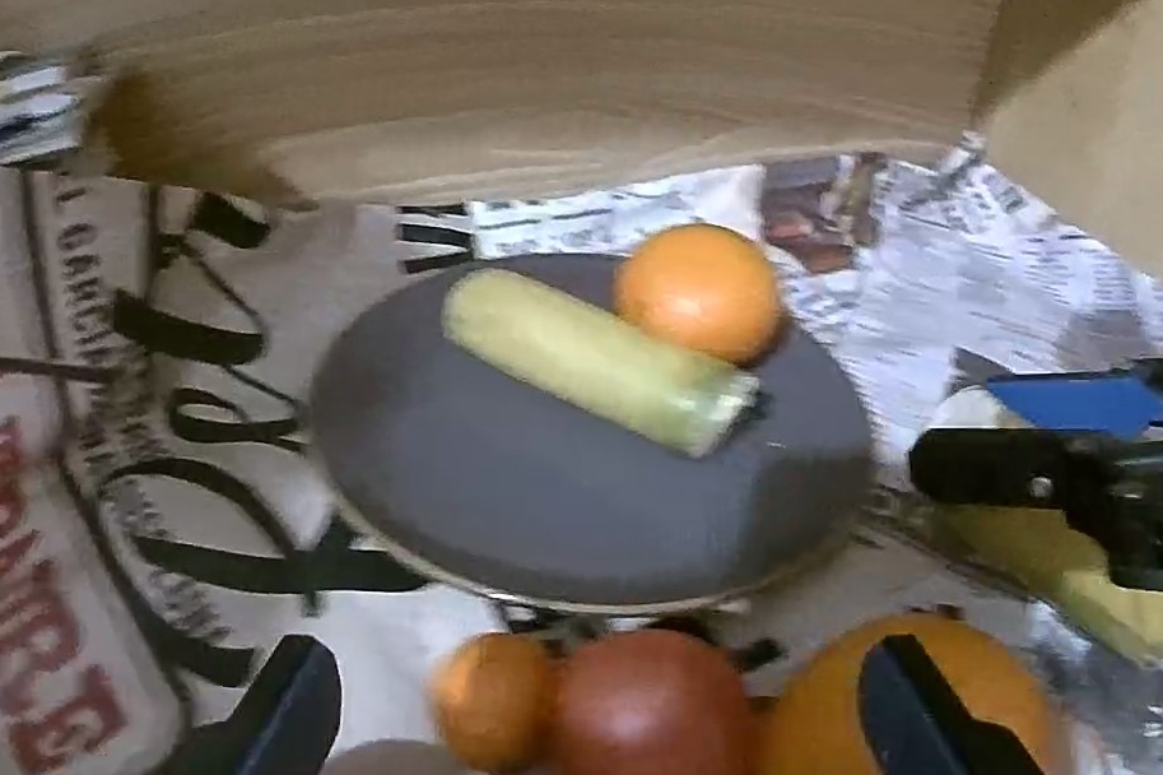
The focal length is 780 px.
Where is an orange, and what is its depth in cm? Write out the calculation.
Location: (696, 284)
Opposite edges: (626, 261), (782, 313)
Apparent size = √((782 - 626)² + (313 - 261)²) = 164 px
True size ≈ 6.1 cm
Depth = focal length × true size / apparent size = 780 × 6.1 / 164 = 29.0 cm
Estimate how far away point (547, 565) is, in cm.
21.9
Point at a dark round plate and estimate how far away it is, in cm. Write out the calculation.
Location: (475, 474)
Opposite edges: (310, 400), (861, 502)
Apparent size = √((861 - 310)² + (502 - 400)²) = 560 px
True size ≈ 18.3 cm
Depth = focal length × true size / apparent size = 780 × 18.3 / 560 = 25.5 cm
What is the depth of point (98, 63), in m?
0.25
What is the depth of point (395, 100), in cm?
32.9
